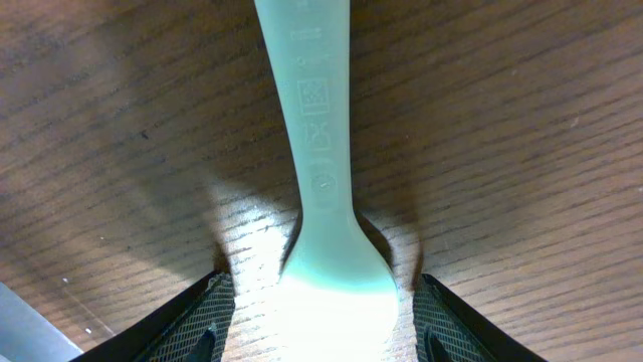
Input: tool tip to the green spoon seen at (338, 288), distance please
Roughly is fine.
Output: ~1 cm.
